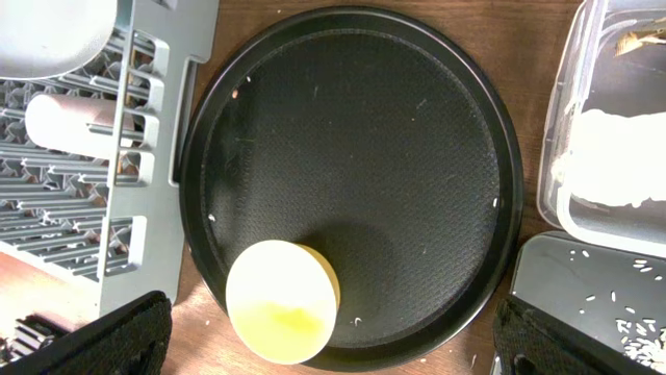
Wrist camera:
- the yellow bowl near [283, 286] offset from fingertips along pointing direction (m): 0.213
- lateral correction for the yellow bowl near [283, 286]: left
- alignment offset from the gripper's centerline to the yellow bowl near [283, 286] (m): left by 0.051, down by 0.178
